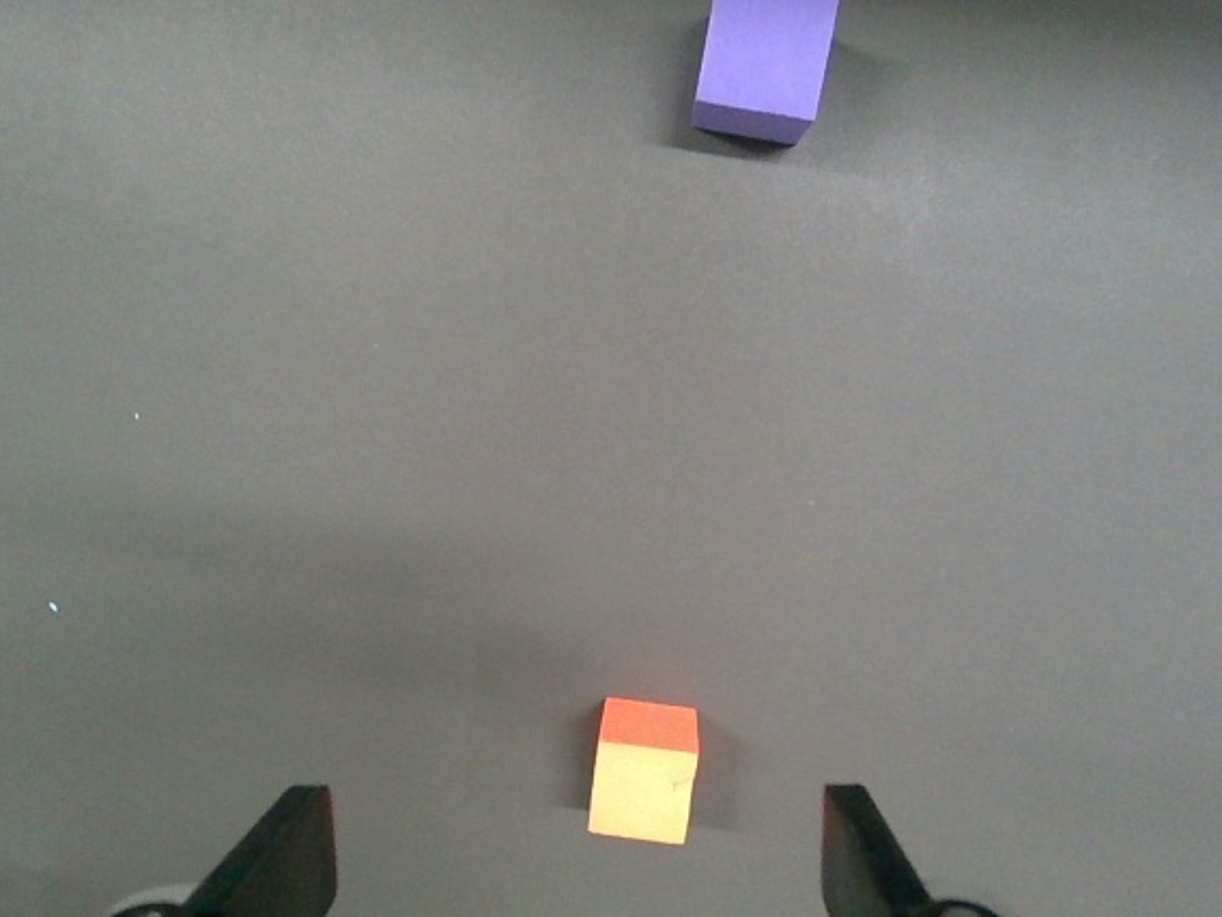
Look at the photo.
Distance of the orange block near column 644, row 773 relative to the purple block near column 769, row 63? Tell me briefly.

Straight line: 39.1 cm.

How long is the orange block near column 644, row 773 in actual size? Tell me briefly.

Roughly 8.5 cm.

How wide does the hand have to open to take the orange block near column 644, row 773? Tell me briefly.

Close to 6.0 cm.

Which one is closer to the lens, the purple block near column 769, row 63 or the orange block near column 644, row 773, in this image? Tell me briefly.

It's the purple block.

